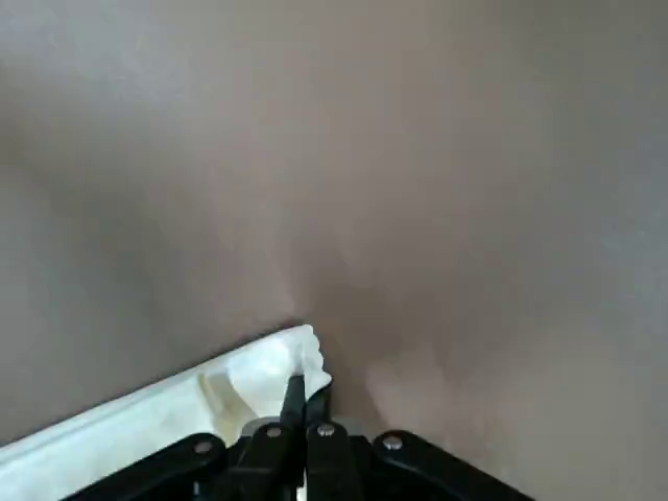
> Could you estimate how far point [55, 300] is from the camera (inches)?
Maybe 7.2 in.
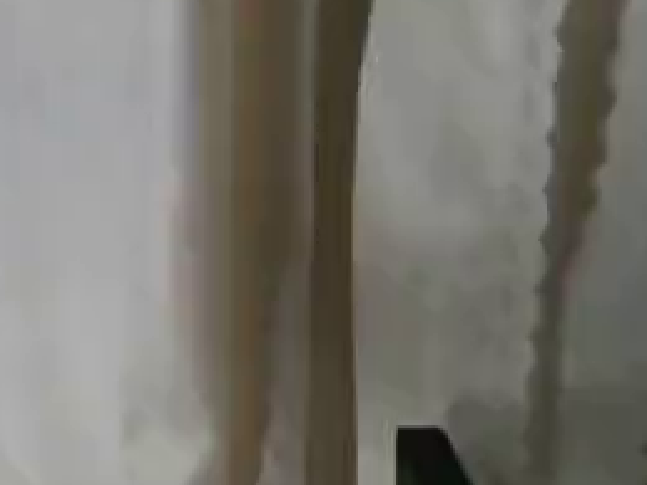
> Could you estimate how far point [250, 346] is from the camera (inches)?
Maybe 6.9 in.
